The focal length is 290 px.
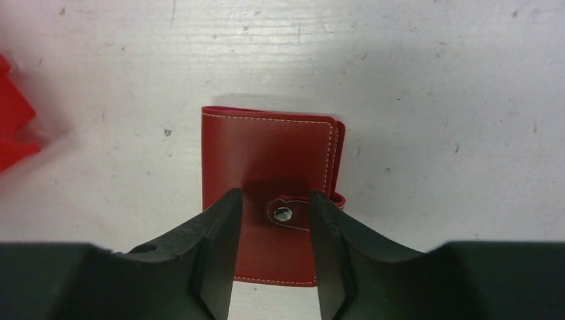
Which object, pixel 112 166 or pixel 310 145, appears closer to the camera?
pixel 310 145

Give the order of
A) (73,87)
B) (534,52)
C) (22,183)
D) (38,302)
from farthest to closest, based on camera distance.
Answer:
(22,183) > (73,87) > (534,52) > (38,302)

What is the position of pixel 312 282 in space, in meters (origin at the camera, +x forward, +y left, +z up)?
(0.176, -0.020, -0.075)

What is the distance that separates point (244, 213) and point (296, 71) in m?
0.084

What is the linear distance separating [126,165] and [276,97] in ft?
0.353

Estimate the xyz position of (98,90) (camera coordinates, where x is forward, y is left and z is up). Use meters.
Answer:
(0.172, 0.109, 0.042)

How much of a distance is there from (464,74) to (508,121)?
35 millimetres

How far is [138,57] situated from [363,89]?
0.127 meters

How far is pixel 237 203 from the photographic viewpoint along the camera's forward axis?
12.6 centimetres

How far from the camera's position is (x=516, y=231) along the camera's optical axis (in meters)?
0.167

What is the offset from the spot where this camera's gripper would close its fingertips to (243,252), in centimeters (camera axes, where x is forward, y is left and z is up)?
(2.3, 1.9, -3.7)

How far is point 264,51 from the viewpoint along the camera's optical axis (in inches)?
6.06

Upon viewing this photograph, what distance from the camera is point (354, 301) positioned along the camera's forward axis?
64mm

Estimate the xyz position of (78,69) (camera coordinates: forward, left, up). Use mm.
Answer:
(170, 120, 53)

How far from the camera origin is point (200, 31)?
0.508 ft

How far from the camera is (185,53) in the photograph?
0.522 ft

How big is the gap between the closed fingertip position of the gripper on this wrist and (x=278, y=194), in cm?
1.0

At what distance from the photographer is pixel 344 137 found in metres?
0.162

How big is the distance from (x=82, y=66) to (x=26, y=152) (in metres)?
0.057

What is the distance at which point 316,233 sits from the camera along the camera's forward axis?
11.9 cm

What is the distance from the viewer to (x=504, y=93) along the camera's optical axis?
146 mm

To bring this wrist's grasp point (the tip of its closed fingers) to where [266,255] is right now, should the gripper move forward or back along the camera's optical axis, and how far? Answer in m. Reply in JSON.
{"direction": "forward", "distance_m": 0.023}

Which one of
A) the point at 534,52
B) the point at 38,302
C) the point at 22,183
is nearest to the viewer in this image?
the point at 38,302

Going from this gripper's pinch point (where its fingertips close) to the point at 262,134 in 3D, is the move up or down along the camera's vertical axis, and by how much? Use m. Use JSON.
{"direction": "up", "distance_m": 0.031}

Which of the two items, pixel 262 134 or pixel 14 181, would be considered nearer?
pixel 262 134

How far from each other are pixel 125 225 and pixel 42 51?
0.392 feet
